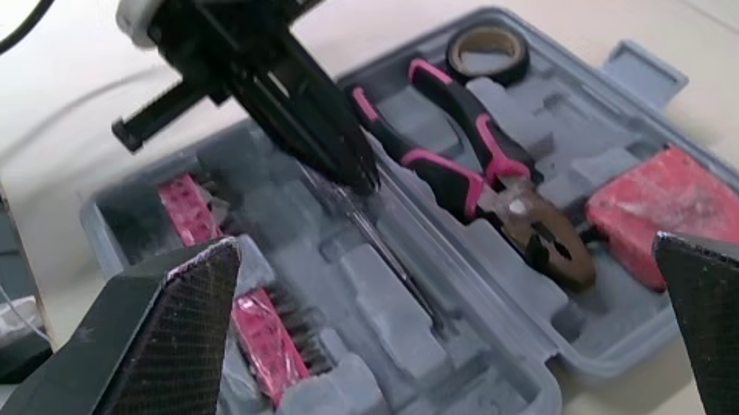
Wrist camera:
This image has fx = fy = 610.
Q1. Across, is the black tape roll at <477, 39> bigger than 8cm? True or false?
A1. False

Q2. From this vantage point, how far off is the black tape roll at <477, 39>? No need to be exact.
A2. 34cm

